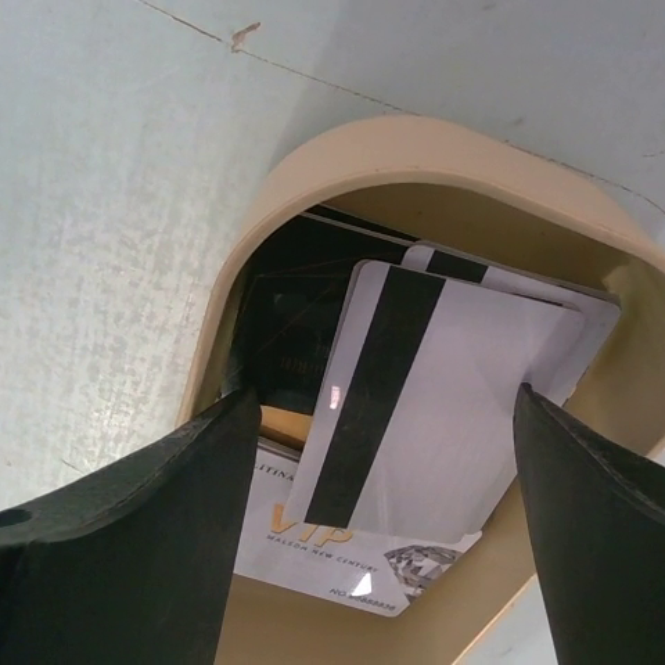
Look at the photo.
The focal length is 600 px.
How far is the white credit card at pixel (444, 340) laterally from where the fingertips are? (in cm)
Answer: right 1.4 centimetres
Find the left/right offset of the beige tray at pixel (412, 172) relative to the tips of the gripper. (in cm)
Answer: right 0.5 centimetres
